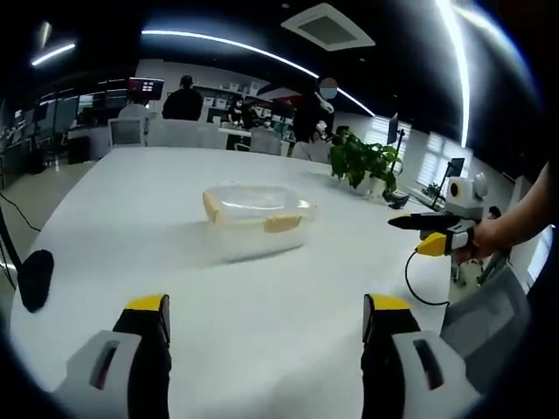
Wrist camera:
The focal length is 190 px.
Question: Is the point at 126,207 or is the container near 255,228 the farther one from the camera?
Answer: the point at 126,207

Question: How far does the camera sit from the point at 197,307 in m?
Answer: 0.168 m

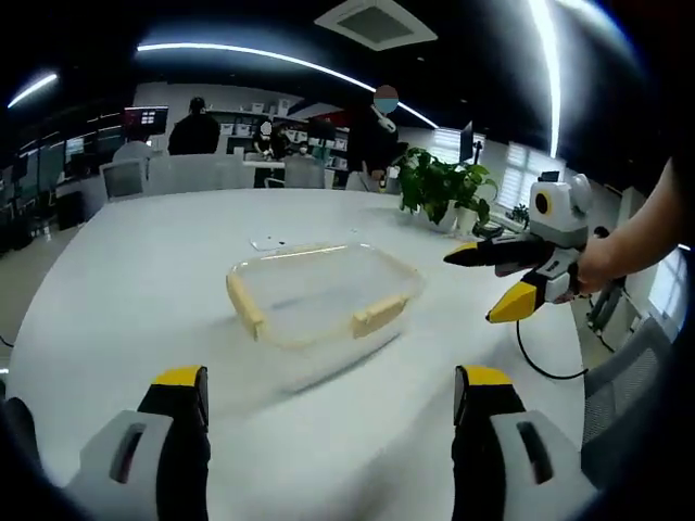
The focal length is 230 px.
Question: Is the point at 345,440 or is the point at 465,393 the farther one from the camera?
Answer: the point at 345,440

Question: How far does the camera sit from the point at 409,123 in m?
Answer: 5.055 m

